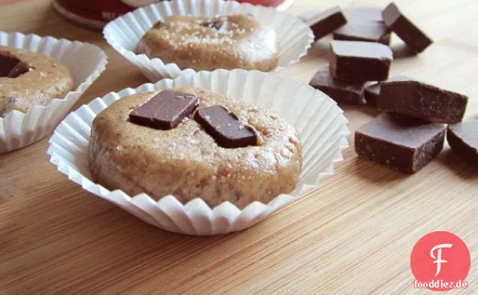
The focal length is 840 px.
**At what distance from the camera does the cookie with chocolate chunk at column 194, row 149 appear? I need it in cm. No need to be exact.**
About 21 cm

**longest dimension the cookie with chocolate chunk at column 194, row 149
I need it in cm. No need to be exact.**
About 5 cm

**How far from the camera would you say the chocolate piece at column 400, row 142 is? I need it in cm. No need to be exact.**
About 23 cm

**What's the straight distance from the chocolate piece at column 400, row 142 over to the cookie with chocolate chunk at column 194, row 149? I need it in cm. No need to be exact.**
About 6 cm

